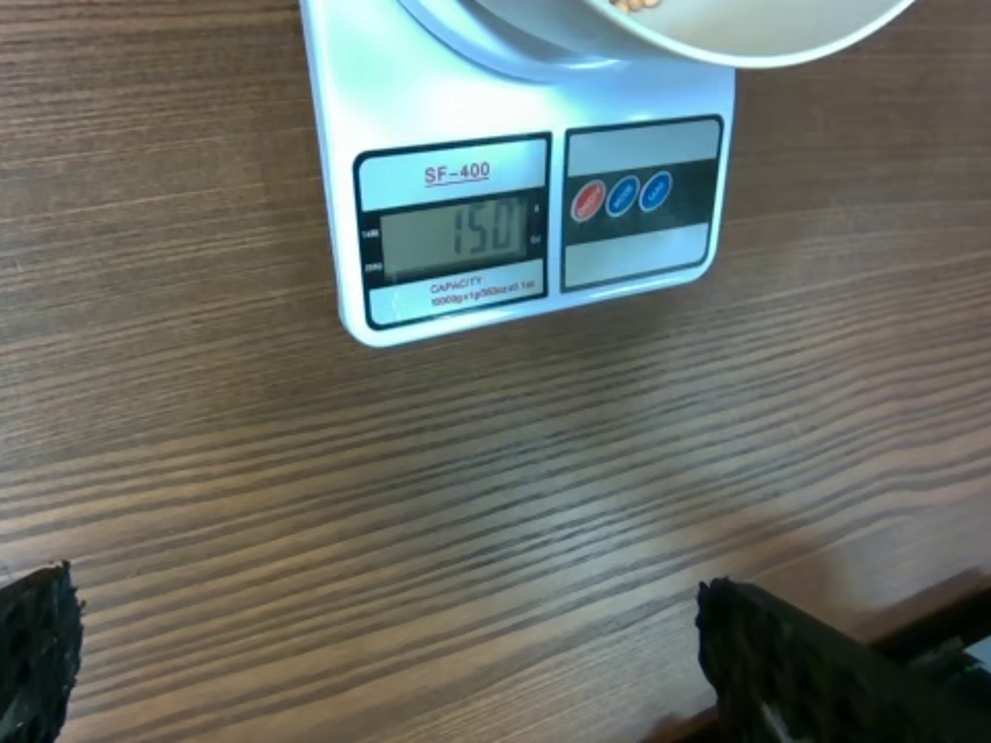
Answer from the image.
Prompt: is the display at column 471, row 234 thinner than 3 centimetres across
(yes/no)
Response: Yes

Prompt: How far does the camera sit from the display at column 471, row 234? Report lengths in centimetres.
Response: 21.6

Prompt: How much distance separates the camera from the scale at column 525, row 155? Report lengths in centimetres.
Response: 21.3

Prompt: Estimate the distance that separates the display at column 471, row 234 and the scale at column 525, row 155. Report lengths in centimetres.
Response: 3.0

